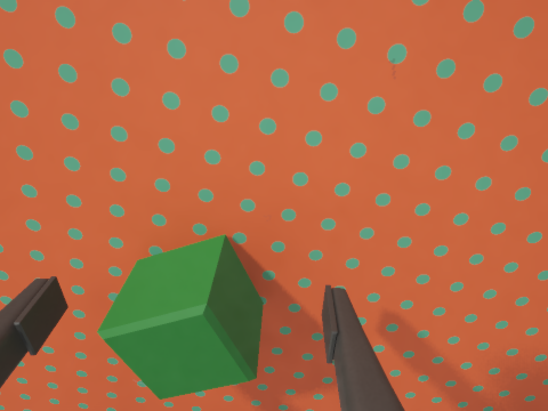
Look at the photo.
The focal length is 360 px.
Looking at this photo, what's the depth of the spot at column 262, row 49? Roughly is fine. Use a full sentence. From the lens, the spot at column 262, row 49 is about 8 cm away.
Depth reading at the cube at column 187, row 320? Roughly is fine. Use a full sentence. Seen from the camera, the cube at column 187, row 320 lies at a depth of 8 cm.
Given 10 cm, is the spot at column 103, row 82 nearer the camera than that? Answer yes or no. yes
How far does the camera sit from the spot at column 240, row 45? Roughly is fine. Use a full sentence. Measured from the camera, the spot at column 240, row 45 is 8 cm away.
